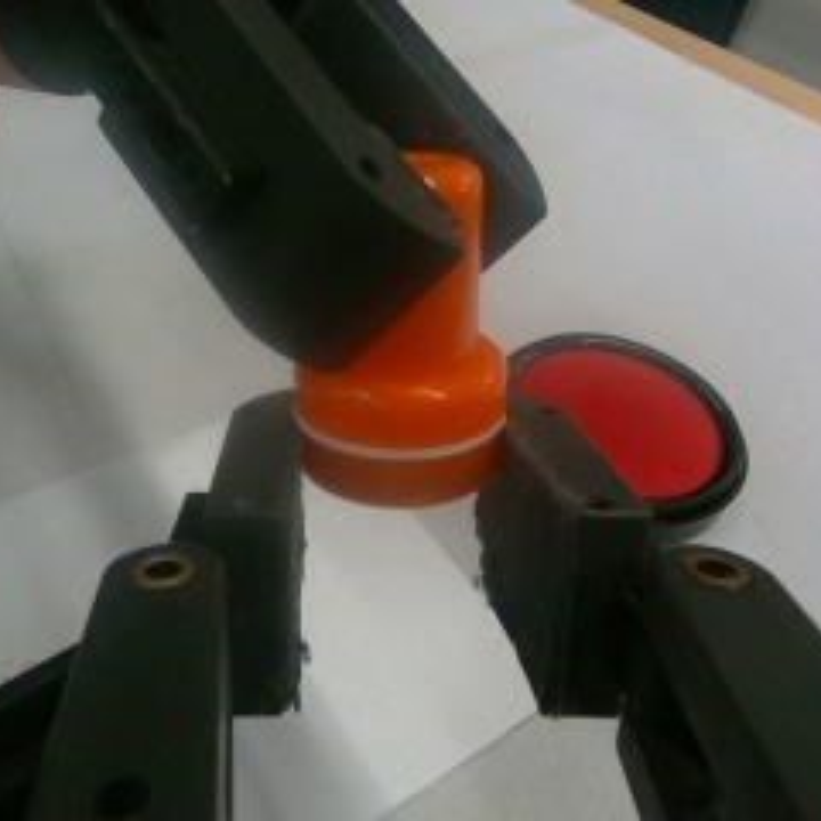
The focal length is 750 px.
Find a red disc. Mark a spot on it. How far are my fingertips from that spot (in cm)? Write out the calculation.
Where the fingertips would meet: pixel (385, 453), depth ≈ 11.2 cm
Red disc: pixel (644, 415), depth ≈ 20.2 cm
Ahead = object depth − fingertip depth = 20.2 − 11.2 = 9.0 cm
Right of the fingertips ≈ 7.7 cm
Down from the fingertips ≈ -0.5 cm
Straight-line distance = √(ahead² + right² + down²) = √(9.0² + 7.7² + (-0.5)²) = 11.9 cm
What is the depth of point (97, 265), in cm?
25.3
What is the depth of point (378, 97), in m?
0.09
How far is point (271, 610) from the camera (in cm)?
7.4
